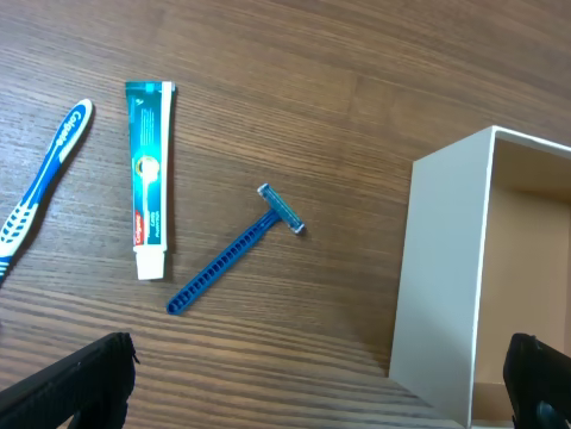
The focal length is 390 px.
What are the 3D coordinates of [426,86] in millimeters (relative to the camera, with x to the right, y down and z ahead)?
(131, -118, 346)

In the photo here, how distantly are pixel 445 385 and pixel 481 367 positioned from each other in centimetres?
11.9

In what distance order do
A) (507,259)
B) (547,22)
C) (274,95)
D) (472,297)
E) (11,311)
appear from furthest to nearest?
(547,22) > (507,259) > (274,95) > (11,311) > (472,297)

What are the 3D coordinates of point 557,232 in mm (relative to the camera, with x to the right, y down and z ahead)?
(267, 18, 354)

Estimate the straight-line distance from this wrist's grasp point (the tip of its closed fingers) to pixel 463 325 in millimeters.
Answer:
166

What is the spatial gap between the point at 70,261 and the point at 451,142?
1.055 ft

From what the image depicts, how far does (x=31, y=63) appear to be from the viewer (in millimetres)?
284

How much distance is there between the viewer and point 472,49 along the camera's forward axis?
1.188 ft

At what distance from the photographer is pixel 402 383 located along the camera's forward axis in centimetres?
28.5

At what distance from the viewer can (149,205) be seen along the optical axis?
10.60 inches

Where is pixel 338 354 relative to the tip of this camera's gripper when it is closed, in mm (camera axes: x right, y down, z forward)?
(34, 76, 206)

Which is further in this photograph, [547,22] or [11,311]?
[547,22]

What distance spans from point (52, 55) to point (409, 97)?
28.2 cm

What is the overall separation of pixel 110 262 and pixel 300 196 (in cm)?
14.5

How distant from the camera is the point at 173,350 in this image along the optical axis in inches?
10.99

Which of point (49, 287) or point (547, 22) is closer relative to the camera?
point (49, 287)

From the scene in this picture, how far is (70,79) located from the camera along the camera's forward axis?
0.944 ft

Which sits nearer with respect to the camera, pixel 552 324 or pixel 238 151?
pixel 238 151

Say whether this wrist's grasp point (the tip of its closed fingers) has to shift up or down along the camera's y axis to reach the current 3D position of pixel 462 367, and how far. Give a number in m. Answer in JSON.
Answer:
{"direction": "down", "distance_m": 0.056}

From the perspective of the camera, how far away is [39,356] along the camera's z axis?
264mm

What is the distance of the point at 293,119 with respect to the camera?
31.7 centimetres

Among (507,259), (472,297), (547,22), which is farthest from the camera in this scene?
(547,22)

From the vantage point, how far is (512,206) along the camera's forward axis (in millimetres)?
346

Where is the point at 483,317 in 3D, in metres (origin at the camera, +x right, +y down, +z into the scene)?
(0.176, 0.092, 0.327)

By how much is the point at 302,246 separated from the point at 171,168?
0.374 ft

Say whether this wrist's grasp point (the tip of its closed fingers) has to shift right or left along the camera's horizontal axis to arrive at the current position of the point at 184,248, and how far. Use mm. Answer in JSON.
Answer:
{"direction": "left", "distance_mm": 80}
